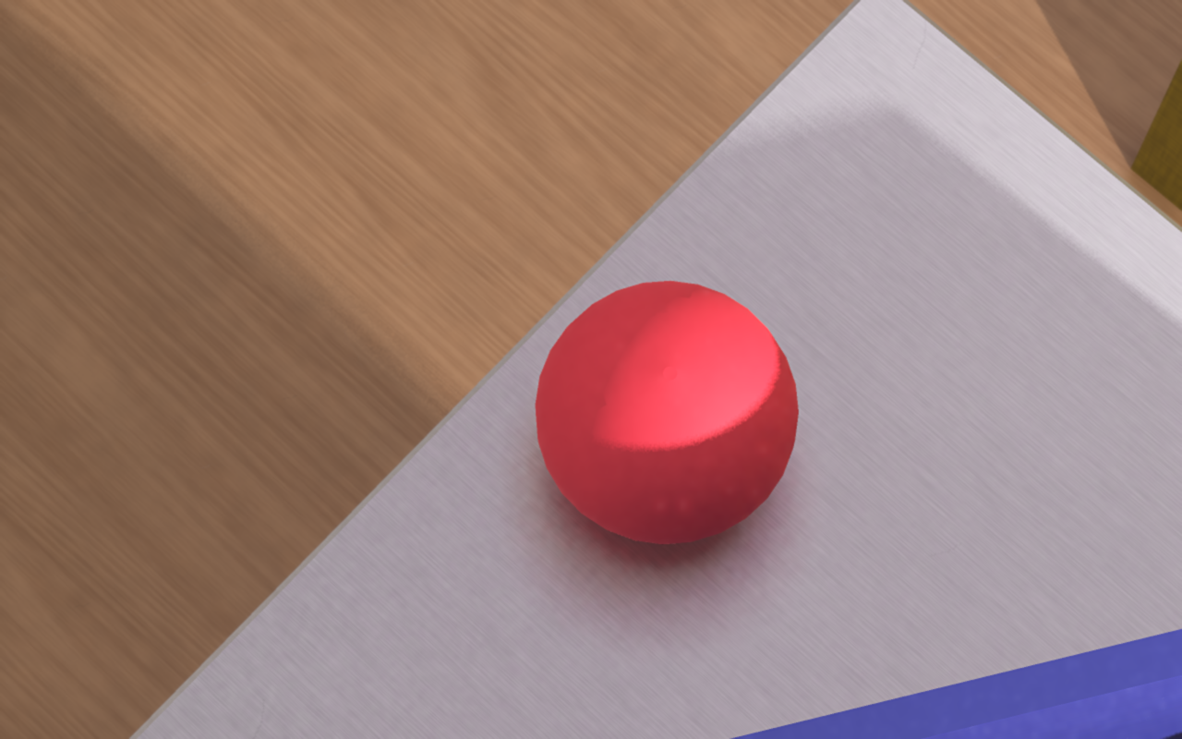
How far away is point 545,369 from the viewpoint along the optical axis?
0.820m

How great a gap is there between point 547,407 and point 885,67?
159mm

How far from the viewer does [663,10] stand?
5.883ft

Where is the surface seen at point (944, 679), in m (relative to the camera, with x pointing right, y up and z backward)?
(0.095, -0.083, -0.842)

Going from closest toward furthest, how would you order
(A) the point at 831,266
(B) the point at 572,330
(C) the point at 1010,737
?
(C) the point at 1010,737 → (B) the point at 572,330 → (A) the point at 831,266

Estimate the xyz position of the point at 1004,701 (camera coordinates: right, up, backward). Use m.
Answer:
(0.095, -0.076, -0.719)

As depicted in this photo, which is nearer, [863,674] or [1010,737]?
[1010,737]

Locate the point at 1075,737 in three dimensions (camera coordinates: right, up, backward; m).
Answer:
(0.120, -0.091, -0.773)

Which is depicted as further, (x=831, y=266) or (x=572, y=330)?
(x=831, y=266)

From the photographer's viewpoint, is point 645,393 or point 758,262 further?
point 758,262

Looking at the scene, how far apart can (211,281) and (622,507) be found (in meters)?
0.966

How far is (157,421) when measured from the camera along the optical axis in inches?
67.66

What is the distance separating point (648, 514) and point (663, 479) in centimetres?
1.3

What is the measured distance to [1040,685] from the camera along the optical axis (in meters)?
0.720

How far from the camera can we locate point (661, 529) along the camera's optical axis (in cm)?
81.1

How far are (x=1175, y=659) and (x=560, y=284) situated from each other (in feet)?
3.408

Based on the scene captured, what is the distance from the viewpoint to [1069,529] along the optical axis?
85.5 cm

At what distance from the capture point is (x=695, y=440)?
79.4cm

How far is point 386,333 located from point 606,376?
0.943 metres

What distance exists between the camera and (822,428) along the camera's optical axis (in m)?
0.863

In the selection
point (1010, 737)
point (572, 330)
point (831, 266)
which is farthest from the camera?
point (831, 266)

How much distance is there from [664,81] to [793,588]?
0.957 metres

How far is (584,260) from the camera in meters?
1.747
